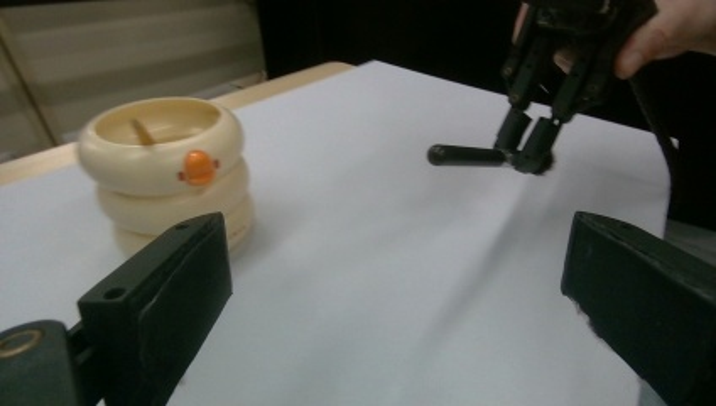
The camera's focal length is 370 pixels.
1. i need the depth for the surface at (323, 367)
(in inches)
8.5 in
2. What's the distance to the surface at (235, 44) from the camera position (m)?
1.710 m
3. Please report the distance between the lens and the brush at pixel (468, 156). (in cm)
22.1 cm
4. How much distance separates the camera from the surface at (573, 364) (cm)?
22.4 cm
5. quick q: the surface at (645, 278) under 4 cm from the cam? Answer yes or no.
No
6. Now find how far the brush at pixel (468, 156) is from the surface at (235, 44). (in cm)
177.2 cm
